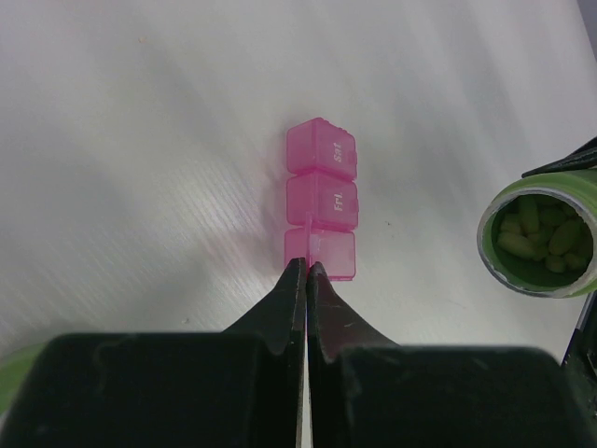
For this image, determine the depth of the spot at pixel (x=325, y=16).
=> That's 239 millimetres.
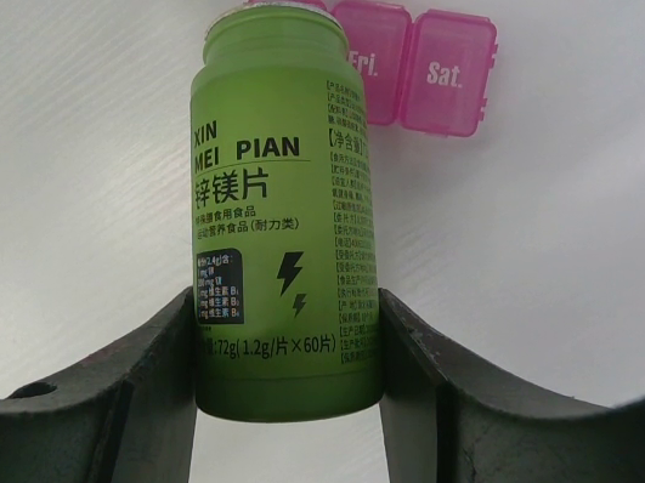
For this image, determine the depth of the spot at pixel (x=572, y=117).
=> That's 185 millimetres.
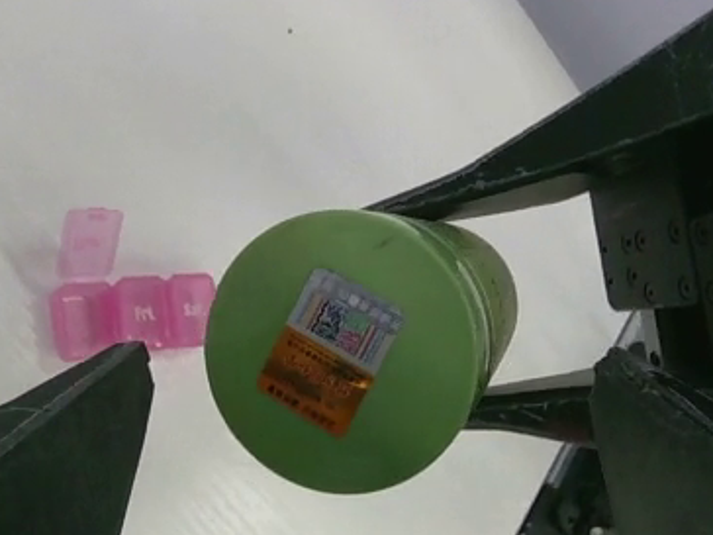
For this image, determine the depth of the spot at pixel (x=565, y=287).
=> That's 638 millimetres.
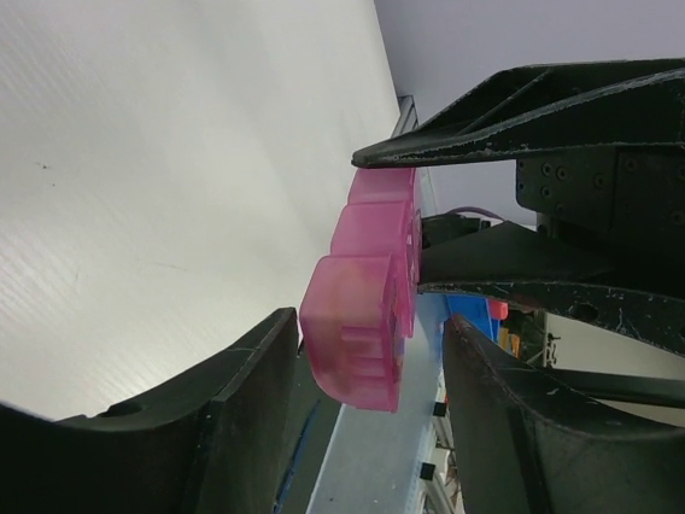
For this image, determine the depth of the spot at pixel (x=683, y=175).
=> That's 144 millimetres.
